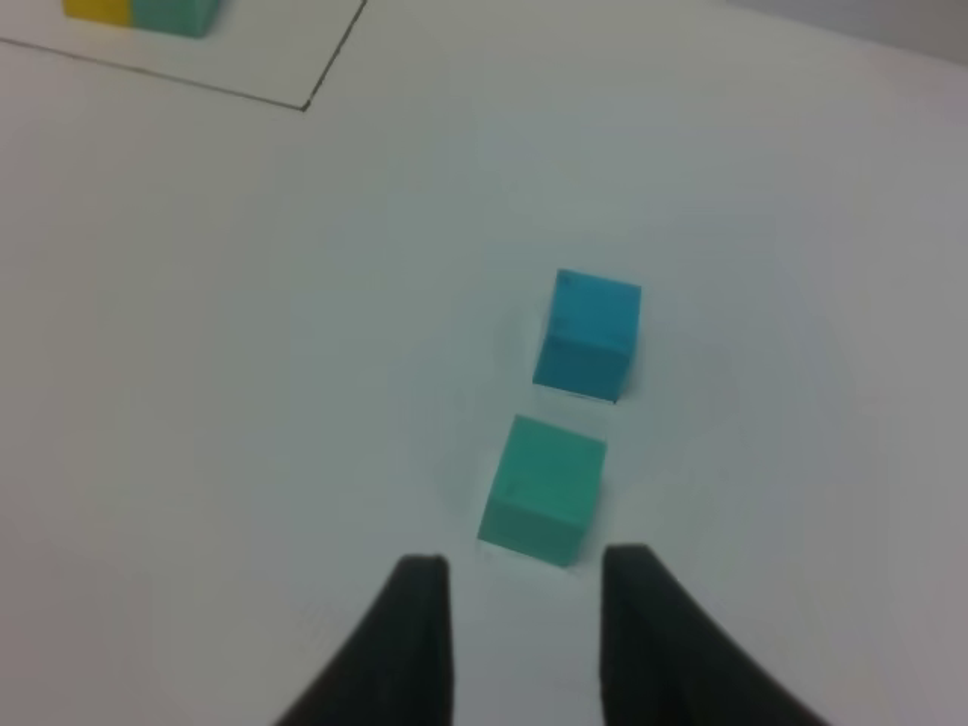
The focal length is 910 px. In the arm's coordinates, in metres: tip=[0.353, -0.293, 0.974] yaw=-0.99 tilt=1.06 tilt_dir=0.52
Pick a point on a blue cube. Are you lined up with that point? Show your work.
Blue cube: pixel (592, 328)
Where the gripper would land if lowered vertically: below the image
Offset right in the image ≈ 0.065 m
Offset up in the image ≈ 0.216 m
Image right, in the arm's axes = (cos(yaw), sin(yaw)) = (cos(-0.99), sin(-0.99)) = (0.549, -0.836)
Image up, in the arm's axes = (-sin(yaw), cos(yaw)) = (0.836, 0.549)
Move = offset right × image right + offset up × image up = 0.065 × (0.549, -0.836) + 0.216 × (0.836, 0.549) = (0.216, 0.064) m
New position = tip + move = (0.353, -0.293) + (0.216, 0.064) = (0.569, -0.229) m
Distance to move = √(0.216² + 0.064²) = 0.225 m
Lined up (within 0.02 m)? 0.225 ≥ 0.02, so no
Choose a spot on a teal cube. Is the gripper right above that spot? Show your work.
Teal cube: pixel (543, 487)
Where the gripper would land if lowered vertically: below the image
Offset right in the image ≈ 0.039 m
Offset up in the image ≈ 0.135 m
Image right, in the arm's axes = (cos(yaw), sin(yaw)) = (cos(-0.99), sin(-0.99)) = (0.549, -0.836)
Image up, in the arm's axes = (-sin(yaw), cos(yaw)) = (0.836, 0.549)
Move = offset right × image right + offset up × image up = 0.039 × (0.549, -0.836) + 0.135 × (0.836, 0.549) = (0.134, 0.042) m
New position = tip + move = (0.353, -0.293) + (0.134, 0.042) = (0.487, -0.251) m
Distance to move = √(0.134² + 0.042²) = 0.140 m
Lined up (within 0.02 m)? 0.140 ≥ 0.02, so no
